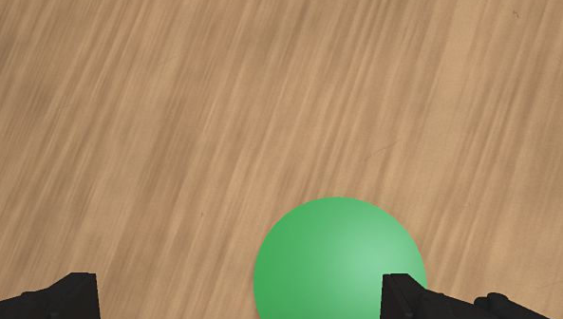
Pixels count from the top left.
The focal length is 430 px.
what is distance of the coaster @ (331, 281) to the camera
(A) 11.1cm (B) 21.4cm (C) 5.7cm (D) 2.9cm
B

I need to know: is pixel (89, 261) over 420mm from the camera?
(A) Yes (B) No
B

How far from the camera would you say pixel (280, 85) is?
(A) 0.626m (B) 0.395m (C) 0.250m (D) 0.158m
C

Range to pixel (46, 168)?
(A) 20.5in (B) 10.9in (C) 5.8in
B

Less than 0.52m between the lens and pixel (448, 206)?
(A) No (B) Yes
B

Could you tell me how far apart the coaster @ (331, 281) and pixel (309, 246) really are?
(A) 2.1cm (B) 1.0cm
A

